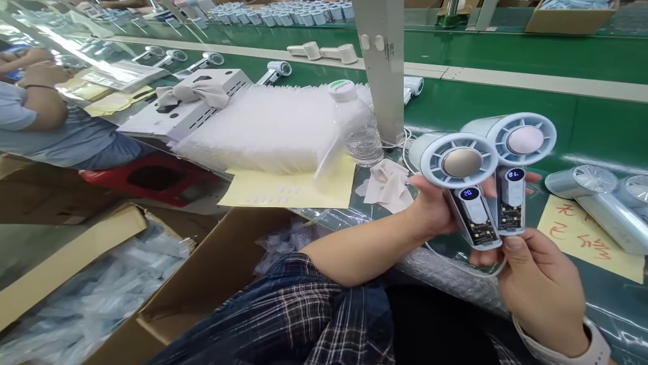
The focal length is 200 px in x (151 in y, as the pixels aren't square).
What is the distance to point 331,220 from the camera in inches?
14.64

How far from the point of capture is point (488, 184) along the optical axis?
14.8cm

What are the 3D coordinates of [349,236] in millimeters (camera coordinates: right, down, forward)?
(35, 93, 273)

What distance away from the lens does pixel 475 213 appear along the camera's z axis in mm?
153

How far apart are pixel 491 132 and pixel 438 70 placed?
540 mm

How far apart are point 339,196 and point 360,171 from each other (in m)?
0.078

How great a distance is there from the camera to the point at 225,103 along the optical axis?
0.448 metres

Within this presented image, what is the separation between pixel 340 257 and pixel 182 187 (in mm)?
1811

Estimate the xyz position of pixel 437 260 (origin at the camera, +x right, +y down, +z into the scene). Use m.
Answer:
(0.165, 0.150, 0.278)

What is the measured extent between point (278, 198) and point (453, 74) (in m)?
0.627

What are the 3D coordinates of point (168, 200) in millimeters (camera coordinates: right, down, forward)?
(-1107, 154, 1785)

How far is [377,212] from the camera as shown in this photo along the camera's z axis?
34.4 centimetres

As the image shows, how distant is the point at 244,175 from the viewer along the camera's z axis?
501 mm

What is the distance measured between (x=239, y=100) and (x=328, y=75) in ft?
1.651

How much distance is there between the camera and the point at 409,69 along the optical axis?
1.621 ft

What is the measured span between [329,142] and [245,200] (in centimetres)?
26.4

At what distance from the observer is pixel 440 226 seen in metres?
0.196

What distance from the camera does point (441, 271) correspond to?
0.270 meters
